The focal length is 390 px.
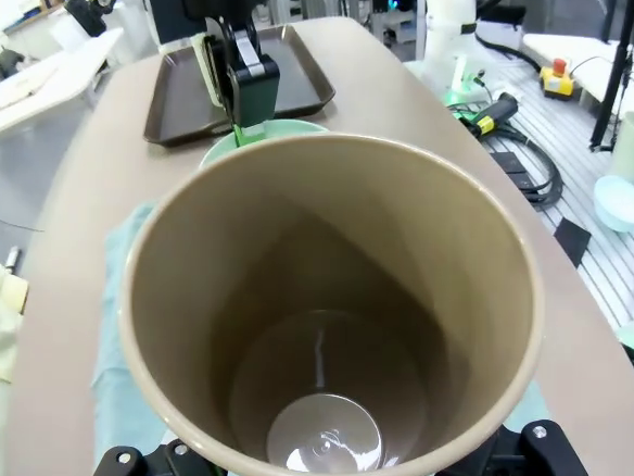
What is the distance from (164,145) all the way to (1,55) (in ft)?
12.342

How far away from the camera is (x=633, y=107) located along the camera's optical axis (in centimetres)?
69.5

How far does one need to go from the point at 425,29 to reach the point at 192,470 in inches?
106.36

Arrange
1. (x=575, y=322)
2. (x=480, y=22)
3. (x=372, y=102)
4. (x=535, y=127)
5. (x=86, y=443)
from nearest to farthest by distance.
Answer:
(x=86, y=443)
(x=575, y=322)
(x=372, y=102)
(x=535, y=127)
(x=480, y=22)

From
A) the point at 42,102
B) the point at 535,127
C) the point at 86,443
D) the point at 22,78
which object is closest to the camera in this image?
the point at 86,443

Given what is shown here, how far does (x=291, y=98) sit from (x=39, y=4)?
4763 mm

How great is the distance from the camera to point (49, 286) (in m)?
0.384

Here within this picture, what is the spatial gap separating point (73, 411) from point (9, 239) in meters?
2.181

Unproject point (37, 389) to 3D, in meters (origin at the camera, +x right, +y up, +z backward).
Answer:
(-0.275, -0.147, -0.297)

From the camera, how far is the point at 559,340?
0.294 meters

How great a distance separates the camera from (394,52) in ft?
9.258

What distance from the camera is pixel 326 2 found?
6.523 feet

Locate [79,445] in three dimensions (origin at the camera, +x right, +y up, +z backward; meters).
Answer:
(-0.205, -0.178, -0.263)

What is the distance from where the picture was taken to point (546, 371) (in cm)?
27.9

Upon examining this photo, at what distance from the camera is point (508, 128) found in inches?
29.01

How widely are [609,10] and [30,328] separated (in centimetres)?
161.7

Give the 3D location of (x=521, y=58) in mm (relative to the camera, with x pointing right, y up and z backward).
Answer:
(564, 498, -907)

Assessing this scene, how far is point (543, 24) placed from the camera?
2.846 meters

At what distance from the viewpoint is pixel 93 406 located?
28.8 cm

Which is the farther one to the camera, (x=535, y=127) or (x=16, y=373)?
(x=535, y=127)

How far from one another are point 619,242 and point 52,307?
82.3cm

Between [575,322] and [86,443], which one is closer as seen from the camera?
[86,443]

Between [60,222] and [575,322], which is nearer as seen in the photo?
[575,322]
